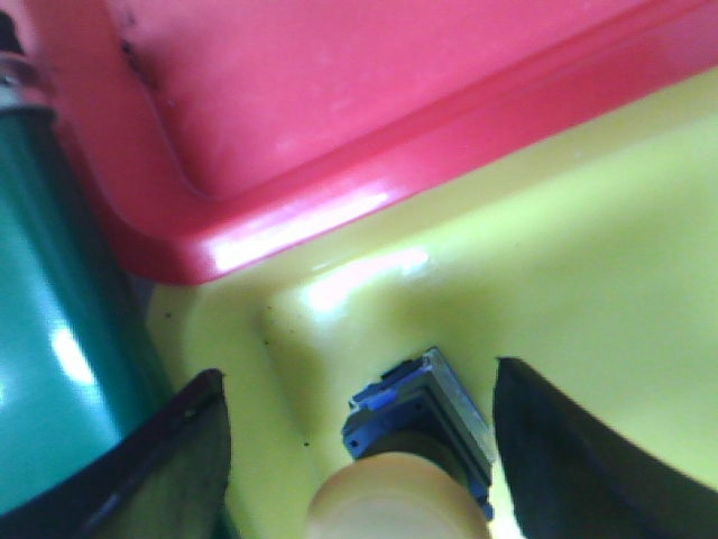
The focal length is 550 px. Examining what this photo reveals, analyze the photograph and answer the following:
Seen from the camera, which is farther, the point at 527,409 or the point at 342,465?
the point at 342,465

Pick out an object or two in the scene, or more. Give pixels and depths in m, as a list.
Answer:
- yellow button (410, 472): 0.103 m
- yellow tray (583, 258): 0.163 m

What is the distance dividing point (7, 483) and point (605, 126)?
17.6cm

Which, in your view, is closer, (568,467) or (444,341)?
(568,467)

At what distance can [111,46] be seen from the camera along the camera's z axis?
16.6 cm

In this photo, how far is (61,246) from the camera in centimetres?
12.8

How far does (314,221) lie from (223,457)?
61 millimetres

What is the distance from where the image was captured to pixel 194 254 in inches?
5.84

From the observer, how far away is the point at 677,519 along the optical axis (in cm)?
6.2

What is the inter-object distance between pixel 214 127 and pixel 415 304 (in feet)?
0.283

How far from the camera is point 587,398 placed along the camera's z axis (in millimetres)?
169

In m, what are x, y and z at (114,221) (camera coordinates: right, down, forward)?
(-0.064, -0.009, 0.142)

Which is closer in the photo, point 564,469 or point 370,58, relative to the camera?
point 564,469

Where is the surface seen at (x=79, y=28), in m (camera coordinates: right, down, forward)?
(-0.079, -0.064, 0.154)

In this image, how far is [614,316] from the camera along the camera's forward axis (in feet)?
0.538

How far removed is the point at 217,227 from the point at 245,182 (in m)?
0.032

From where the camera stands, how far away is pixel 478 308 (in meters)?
0.171

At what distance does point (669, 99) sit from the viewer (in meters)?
0.147
